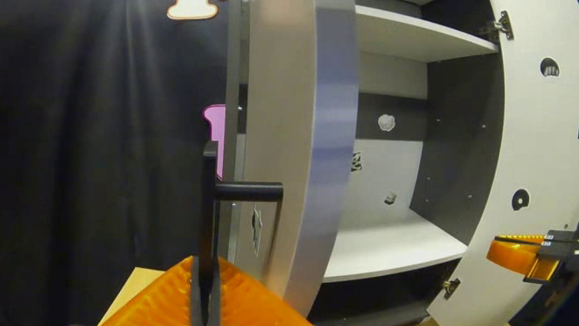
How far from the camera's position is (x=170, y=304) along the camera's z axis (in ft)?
0.289

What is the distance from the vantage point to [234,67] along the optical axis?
0.843 feet

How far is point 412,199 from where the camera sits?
0.691m

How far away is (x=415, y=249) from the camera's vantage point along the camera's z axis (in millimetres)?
476

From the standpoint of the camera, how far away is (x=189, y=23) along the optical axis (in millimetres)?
744

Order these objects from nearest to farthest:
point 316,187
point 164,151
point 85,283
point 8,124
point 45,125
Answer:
point 316,187 < point 8,124 < point 45,125 < point 85,283 < point 164,151

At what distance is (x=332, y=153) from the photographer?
0.100m

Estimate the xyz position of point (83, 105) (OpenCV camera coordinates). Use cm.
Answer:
(-49.8, -15.6, 53.9)

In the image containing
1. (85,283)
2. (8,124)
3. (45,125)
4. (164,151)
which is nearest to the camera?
(8,124)

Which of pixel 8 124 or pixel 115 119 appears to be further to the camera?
pixel 115 119

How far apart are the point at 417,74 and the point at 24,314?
1.194m

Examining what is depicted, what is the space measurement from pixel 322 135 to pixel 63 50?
0.686m

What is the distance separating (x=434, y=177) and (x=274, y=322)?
24.94 inches

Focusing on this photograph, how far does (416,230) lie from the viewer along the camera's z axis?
0.560 m

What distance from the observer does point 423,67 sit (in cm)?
61.2

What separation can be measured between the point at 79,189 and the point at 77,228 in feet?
0.413

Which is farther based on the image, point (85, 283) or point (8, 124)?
point (85, 283)

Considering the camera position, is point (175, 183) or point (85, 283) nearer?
point (85, 283)

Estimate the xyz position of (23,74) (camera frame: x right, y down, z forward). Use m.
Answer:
(-0.513, -0.196, 0.339)

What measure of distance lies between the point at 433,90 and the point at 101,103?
2.771ft

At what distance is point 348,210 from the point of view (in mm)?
662

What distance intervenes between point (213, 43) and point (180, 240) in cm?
74.7

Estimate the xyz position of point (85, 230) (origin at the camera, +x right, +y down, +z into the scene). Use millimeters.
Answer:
(-512, 221, 573)
